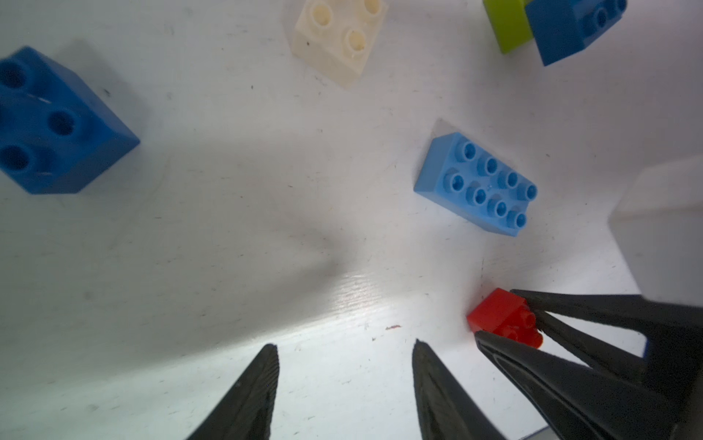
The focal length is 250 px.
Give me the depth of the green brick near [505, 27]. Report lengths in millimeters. Somewhere near 139 mm.
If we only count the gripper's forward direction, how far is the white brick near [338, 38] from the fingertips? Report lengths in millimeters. Still 60 mm.
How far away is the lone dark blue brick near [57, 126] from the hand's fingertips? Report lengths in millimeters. Roughly 124 mm.
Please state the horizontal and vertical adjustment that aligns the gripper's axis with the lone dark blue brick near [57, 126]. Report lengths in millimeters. The alignment correction needed for the lone dark blue brick near [57, 126] in gripper coordinates is 96 mm left and 76 mm up.
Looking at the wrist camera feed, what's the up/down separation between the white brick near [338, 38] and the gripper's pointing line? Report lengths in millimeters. Around 104 mm up, I think.
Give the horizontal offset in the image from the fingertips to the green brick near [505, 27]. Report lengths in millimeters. For the green brick near [505, 27]: 89 mm right.
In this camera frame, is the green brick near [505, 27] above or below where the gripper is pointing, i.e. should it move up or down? Go up to aim at the green brick near [505, 27].
